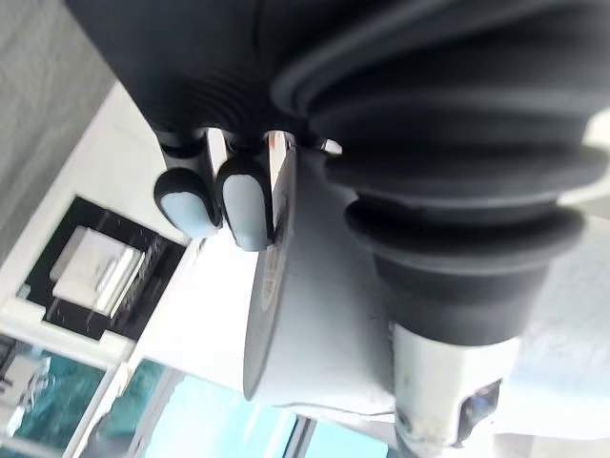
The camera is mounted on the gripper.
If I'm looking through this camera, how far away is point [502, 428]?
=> around 10.6 cm
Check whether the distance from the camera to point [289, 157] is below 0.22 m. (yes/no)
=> yes
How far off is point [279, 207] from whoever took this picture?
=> around 11.6 cm
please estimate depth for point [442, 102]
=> around 4.9 cm
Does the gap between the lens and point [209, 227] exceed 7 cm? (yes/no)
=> yes
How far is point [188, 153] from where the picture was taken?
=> around 10.1 cm
